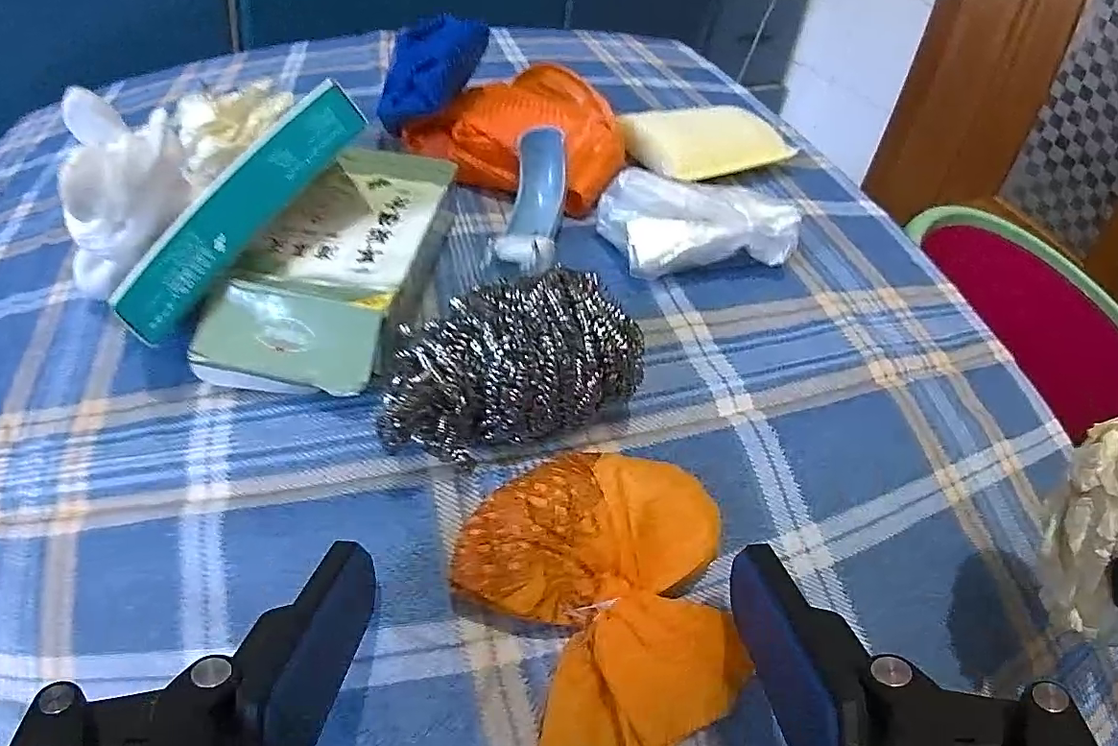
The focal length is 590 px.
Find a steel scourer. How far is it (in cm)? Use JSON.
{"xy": [514, 363], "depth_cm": 13.3}
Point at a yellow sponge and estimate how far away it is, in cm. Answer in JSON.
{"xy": [706, 142], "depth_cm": 25.6}
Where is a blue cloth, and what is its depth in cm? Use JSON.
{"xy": [433, 60], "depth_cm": 19.8}
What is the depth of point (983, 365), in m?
0.206
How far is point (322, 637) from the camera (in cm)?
8.5
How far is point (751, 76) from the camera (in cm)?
114.8
